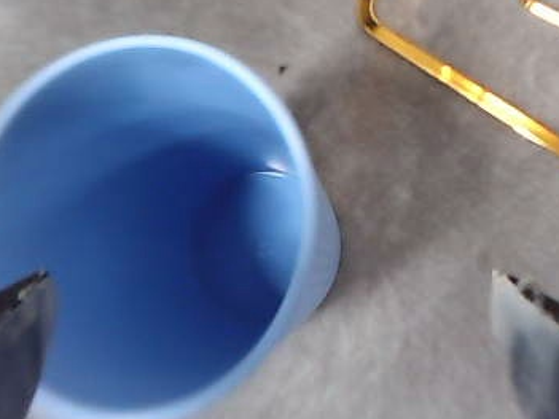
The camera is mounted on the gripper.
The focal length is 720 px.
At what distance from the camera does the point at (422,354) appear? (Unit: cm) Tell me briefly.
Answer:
23.7cm or so.
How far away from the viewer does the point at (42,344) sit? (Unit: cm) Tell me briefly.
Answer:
The depth is 12.4cm.
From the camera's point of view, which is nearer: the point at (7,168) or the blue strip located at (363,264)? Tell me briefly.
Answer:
I can't find the blue strip in this picture.
